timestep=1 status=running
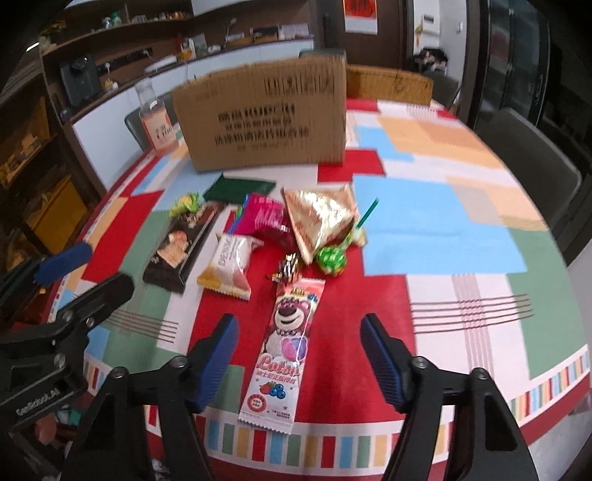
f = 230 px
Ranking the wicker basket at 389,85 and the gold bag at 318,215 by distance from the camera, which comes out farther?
Of the wicker basket at 389,85 and the gold bag at 318,215, the more remote from the camera is the wicker basket.
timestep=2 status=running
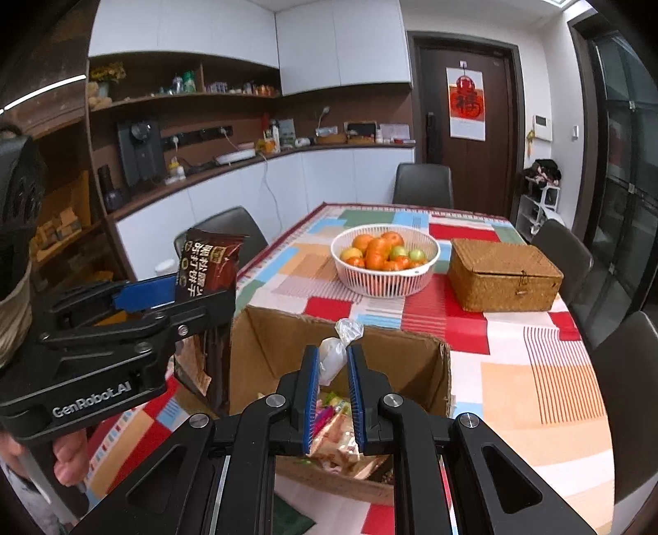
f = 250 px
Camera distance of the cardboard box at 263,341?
Measured from the camera, the cardboard box at 263,341 is 32.4 cm away.
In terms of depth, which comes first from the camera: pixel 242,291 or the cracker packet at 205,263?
Between pixel 242,291 and the cracker packet at 205,263, the lens is nearest to the cracker packet at 205,263.
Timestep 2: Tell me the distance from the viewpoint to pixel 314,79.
The photo places pixel 314,79 at a depth of 148.4 cm.
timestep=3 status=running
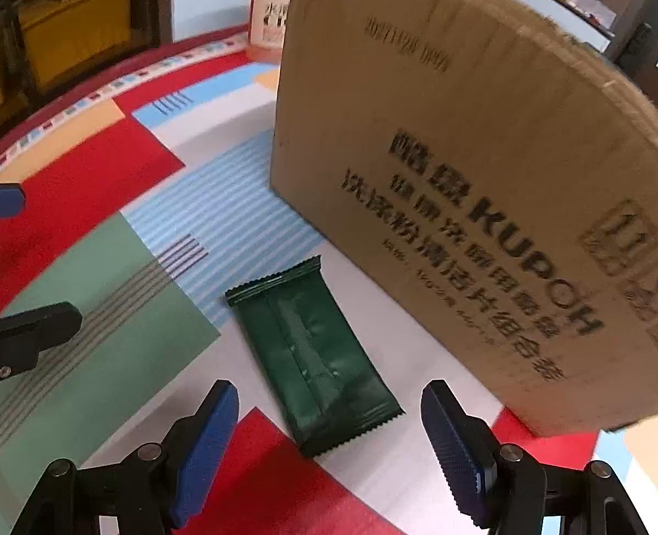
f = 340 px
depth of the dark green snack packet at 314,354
Looking through the camera, the dark green snack packet at 314,354 is about 15.7 cm away.
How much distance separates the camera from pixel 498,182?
In camera coordinates, pixel 498,182 has a depth of 9.7 cm.
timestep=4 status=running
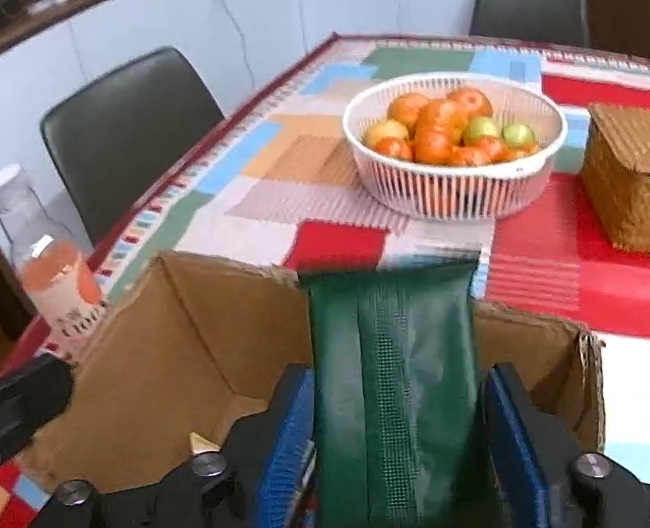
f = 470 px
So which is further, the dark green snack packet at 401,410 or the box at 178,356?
As for the dark green snack packet at 401,410 and the box at 178,356, the farther away is the box.
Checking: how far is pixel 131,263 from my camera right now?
By my estimate, pixel 131,263 is 50.5 cm from the camera.
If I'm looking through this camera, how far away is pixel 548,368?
The camera's distance to pixel 548,368 comes out to 20.5 cm.
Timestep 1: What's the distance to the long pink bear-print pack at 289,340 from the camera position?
The distance from the camera to the long pink bear-print pack at 289,340 is 16.0 cm.
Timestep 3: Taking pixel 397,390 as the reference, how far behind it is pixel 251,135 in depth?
Measured from the camera, pixel 251,135 sits behind pixel 397,390 by 7.7 cm.
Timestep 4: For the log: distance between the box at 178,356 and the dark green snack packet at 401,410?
Taking depth into account, the box at 178,356 and the dark green snack packet at 401,410 are 21.3 cm apart.
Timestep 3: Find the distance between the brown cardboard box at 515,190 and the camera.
The photo places the brown cardboard box at 515,190 at a depth of 9.3 cm.
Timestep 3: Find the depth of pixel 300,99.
Measured from the camera, pixel 300,99 is 13.7 cm away.
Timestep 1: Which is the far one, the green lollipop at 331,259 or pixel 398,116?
Of the green lollipop at 331,259 and pixel 398,116, the one sitting further away is pixel 398,116.
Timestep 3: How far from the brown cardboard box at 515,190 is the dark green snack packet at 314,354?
In the real scene, the dark green snack packet at 314,354 and the brown cardboard box at 515,190 are separated by 11.3 cm, point to point.
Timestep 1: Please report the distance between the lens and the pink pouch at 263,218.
In camera coordinates, the pink pouch at 263,218 has a depth of 21.0 cm.
